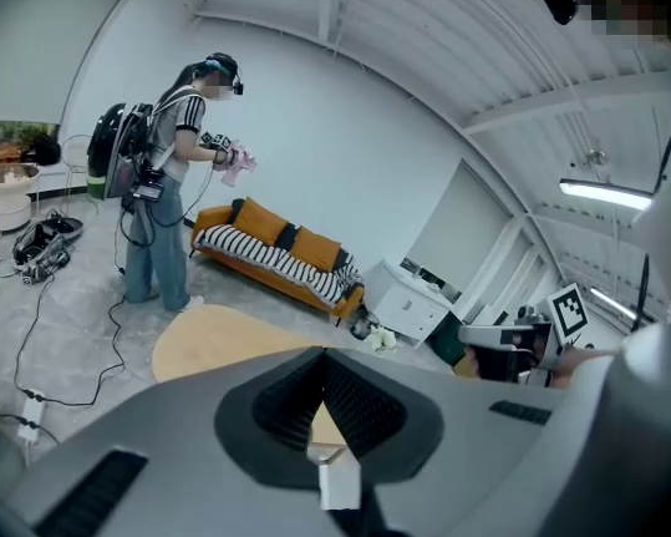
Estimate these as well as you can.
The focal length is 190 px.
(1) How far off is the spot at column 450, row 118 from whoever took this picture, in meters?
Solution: Estimated at 1.661 m.
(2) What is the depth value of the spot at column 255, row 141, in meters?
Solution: Somewhere near 1.702 m.
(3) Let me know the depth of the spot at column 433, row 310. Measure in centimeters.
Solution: I'd estimate 222.0 cm.
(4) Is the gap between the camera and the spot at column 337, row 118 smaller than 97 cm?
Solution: No
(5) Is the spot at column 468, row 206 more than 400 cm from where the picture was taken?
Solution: No
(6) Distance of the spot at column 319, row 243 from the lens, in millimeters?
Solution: About 2036 mm.
